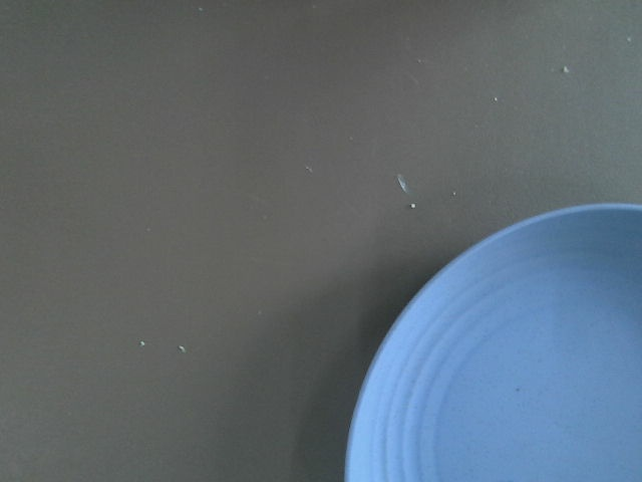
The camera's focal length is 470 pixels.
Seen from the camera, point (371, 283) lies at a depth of 9 inches.
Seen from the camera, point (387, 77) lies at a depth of 9 inches.
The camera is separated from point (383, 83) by 9 inches.
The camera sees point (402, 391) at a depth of 8 inches.
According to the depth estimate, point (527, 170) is 9 inches from the camera.
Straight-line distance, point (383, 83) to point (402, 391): 6 inches.
